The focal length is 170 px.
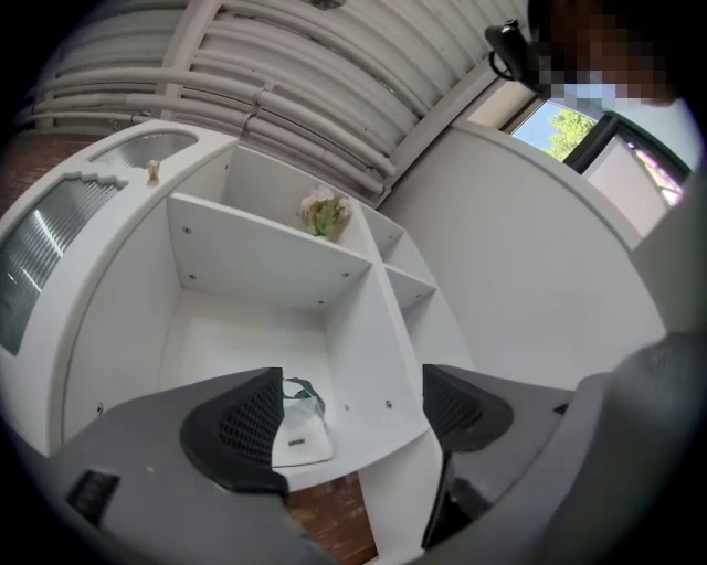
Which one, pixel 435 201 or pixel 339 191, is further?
pixel 435 201

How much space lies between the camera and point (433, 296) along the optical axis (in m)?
0.542

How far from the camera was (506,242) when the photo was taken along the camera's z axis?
611mm

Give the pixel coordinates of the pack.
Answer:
[301, 429]

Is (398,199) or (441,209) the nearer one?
(441,209)

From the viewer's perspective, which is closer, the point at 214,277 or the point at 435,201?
the point at 214,277

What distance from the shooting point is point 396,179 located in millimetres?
1277

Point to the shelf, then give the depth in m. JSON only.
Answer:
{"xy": [370, 436], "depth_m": 0.233}

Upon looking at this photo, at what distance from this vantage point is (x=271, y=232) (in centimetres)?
25.6

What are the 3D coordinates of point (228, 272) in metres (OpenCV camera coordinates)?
(-0.265, -0.020, 0.300)

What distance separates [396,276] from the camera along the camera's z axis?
433 millimetres

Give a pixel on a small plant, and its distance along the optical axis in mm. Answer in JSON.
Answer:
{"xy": [326, 213], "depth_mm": 454}

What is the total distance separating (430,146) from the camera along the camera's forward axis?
1132 millimetres

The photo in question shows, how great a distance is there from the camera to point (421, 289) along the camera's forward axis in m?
0.521

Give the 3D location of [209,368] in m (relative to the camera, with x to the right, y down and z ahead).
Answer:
(-0.302, 0.180, 0.258)

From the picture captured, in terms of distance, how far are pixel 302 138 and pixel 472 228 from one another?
113.0cm

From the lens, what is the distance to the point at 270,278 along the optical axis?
1.129ft

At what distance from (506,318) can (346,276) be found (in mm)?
701

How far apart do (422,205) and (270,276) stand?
112.9 cm

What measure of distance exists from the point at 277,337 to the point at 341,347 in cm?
16.5
